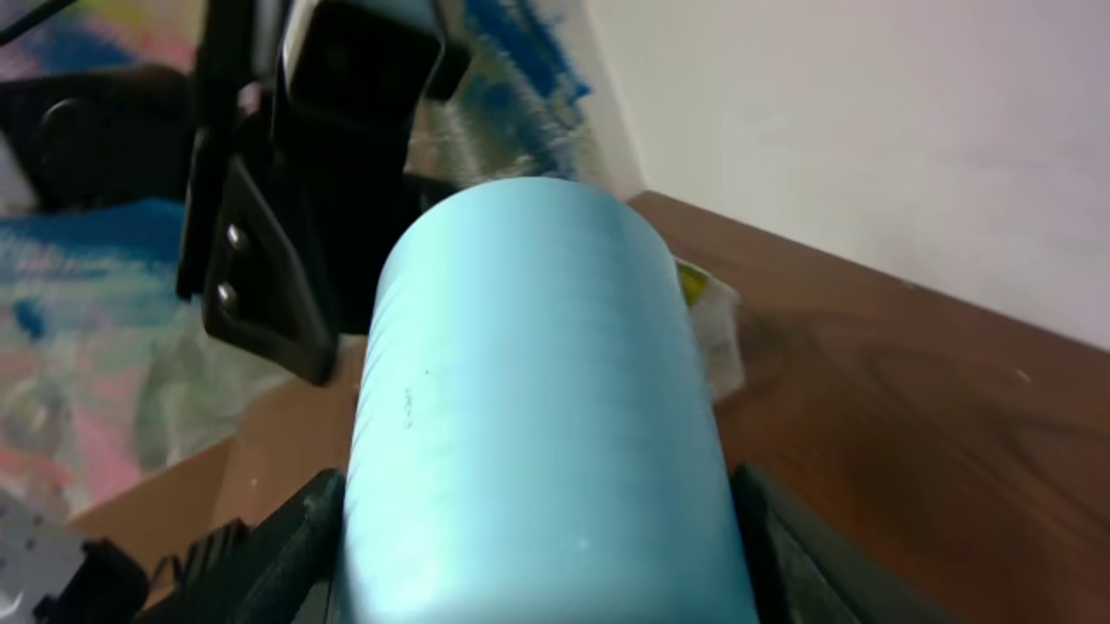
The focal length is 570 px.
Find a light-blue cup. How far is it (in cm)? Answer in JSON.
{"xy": [538, 508], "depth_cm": 7.0}
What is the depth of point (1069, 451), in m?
0.364
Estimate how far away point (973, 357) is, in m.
0.455
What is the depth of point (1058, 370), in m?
0.416
